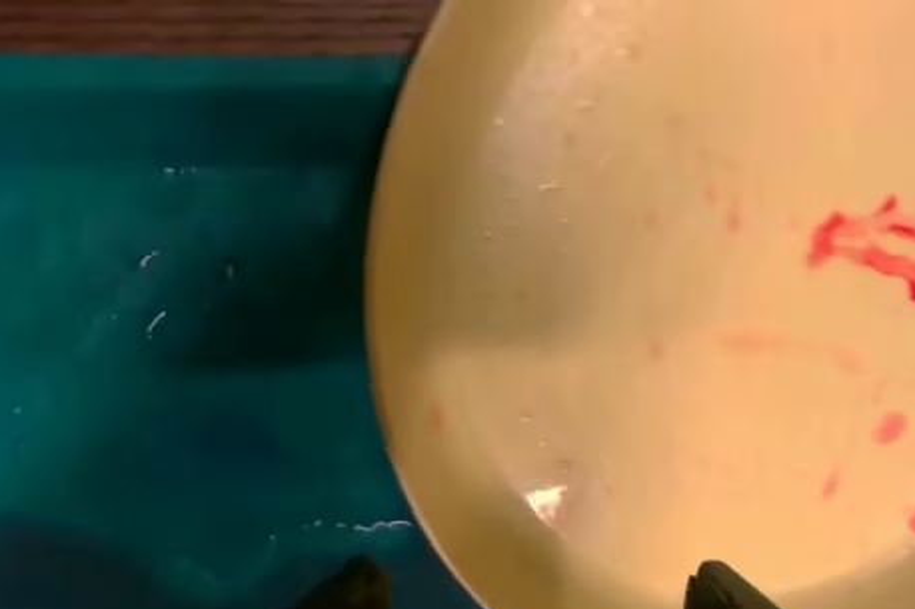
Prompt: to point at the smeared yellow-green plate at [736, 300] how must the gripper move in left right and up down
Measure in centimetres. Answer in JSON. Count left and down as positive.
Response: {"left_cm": -4, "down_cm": -2}

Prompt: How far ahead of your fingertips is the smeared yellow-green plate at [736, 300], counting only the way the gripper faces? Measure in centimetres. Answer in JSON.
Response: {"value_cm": 6}

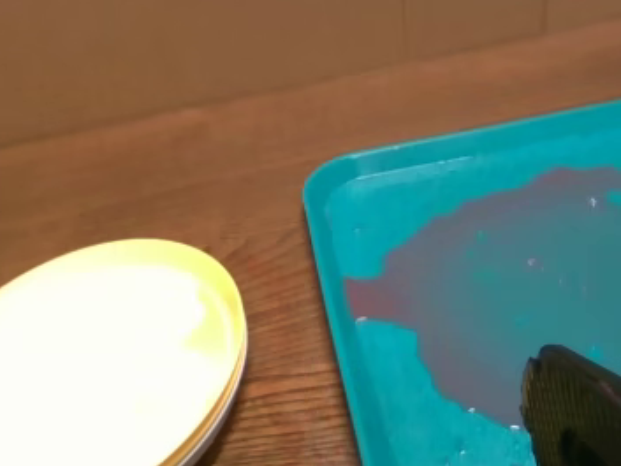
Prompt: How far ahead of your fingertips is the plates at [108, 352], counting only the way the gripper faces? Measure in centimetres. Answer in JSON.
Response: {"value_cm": 17}

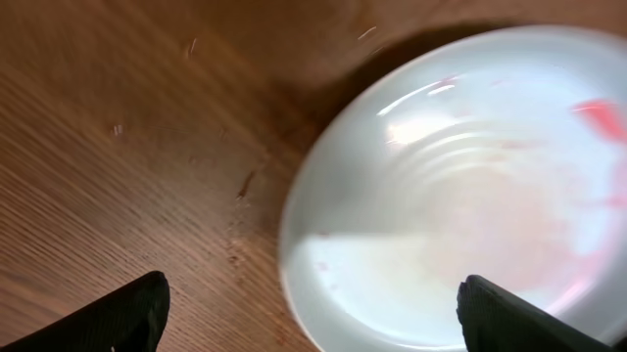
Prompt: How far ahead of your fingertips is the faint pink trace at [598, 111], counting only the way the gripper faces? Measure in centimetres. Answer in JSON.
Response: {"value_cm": 7}

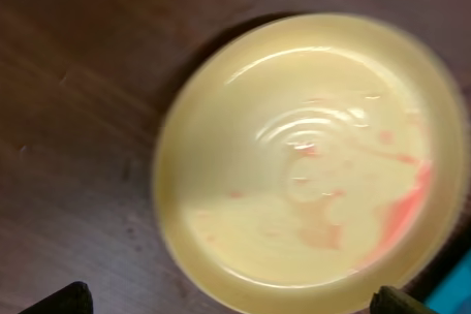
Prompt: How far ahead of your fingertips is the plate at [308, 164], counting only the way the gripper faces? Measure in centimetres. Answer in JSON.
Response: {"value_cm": 11}

